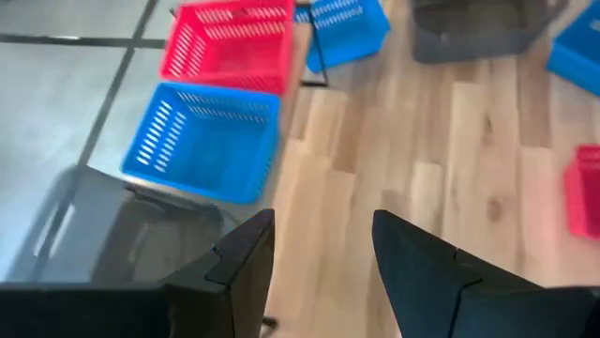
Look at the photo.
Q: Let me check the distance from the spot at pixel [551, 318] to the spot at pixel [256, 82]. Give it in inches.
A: 13.5 inches
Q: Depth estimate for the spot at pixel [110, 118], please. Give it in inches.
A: 68.1 inches
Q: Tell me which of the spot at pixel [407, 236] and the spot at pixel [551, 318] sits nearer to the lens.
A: the spot at pixel [551, 318]
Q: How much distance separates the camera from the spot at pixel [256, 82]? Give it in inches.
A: 13.7 inches
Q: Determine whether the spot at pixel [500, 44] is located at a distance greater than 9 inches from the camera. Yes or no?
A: yes
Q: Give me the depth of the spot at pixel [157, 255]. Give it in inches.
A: 13.4 inches
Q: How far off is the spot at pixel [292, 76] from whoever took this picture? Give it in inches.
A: 14.8 inches
